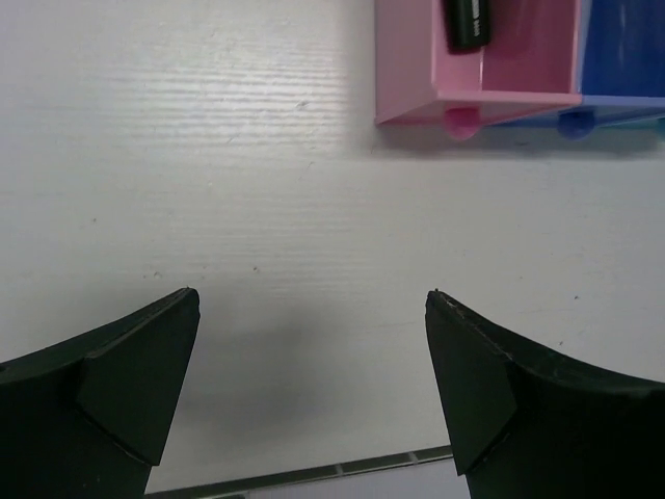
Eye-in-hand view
Is it the case that point 553,263 is closer to the camera than point 23,360? Return a boolean. False
Is it the case that point 173,108 is closer to the camera than point 530,324? Return a boolean. True
Is it the case that point 350,220 is closer to the camera than point 405,43? Return a boolean. False
Now find how far point 553,263 is from point 350,220. Tell me briefly. About 152mm apart.
What's the depth to point 249,134? Tell me briefly. I'd estimate 226mm.
What distance is there between point 405,43 and point 530,324? Tell me briefly. I'd say 207mm.
How far is it from point 249,134 over to point 173,108? Tell me briefly. Somewhere around 42mm.
